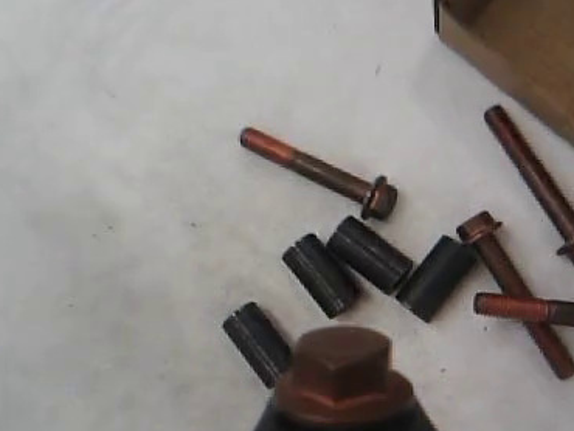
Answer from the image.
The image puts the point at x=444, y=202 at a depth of 319 millimetres.
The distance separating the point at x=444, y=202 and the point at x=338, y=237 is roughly 49 millimetres.
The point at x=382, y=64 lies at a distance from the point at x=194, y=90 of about 85 millimetres.
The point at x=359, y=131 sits 329 millimetres from the camera.
